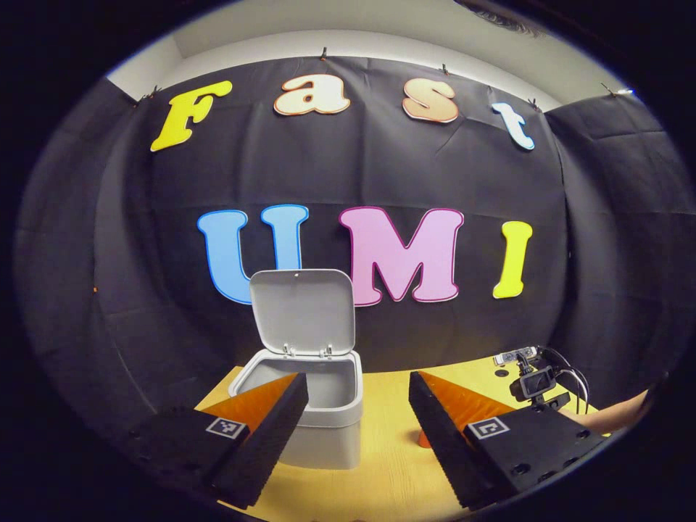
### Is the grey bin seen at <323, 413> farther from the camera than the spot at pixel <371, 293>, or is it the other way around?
spot at pixel <371, 293>

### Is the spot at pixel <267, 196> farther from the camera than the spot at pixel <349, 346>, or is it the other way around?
spot at pixel <267, 196>

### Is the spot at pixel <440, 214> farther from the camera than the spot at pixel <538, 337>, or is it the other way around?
spot at pixel <538, 337>

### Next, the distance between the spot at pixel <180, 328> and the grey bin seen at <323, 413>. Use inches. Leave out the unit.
28.3

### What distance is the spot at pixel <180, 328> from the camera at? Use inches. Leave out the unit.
25.8

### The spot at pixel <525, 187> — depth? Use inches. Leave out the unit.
23.4

